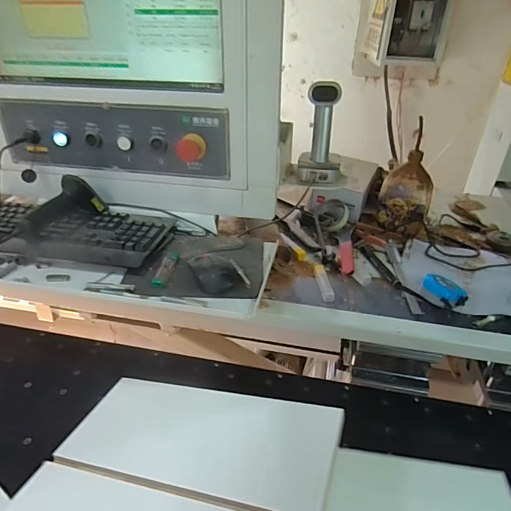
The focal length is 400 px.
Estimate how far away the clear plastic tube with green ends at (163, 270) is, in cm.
64.3
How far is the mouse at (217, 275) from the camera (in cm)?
62.8
